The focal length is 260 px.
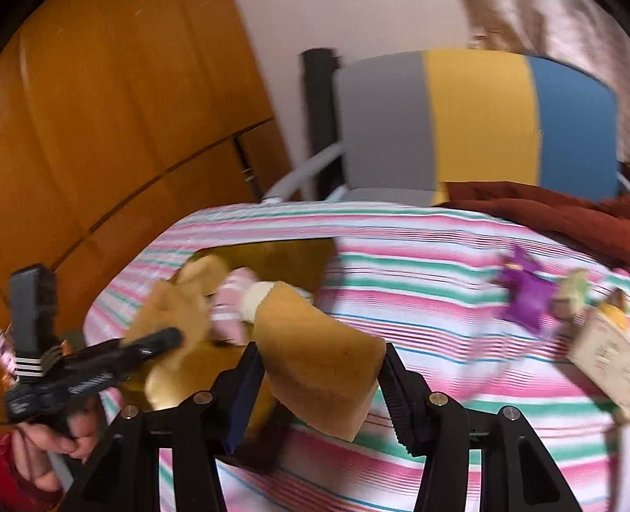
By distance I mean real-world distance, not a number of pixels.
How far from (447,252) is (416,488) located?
0.285m

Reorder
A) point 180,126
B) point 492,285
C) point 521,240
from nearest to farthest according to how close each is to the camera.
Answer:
1. point 492,285
2. point 521,240
3. point 180,126

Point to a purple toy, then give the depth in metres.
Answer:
[527,296], 0.193 metres

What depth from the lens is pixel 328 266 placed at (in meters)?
0.276

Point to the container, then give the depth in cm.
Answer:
[278, 254], 37.6 cm

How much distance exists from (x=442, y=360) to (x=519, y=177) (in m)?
0.799

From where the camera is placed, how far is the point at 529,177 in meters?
0.616

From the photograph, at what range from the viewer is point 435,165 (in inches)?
31.65

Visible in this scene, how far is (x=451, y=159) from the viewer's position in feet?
2.490

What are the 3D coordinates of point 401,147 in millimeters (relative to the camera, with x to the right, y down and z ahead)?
(307, -398, 846)

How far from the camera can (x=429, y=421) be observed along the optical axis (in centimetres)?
6.1

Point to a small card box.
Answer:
(612, 364)

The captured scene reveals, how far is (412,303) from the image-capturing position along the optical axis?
270 millimetres

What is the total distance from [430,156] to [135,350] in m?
0.940

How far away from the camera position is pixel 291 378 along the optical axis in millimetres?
94

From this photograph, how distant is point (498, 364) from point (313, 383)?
19.5 cm

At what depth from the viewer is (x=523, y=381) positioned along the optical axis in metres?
0.153

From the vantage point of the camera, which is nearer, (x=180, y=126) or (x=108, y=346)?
(x=108, y=346)

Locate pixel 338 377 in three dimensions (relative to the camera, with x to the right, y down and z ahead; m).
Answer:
(0.008, 0.045, 0.088)

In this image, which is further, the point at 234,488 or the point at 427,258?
the point at 427,258
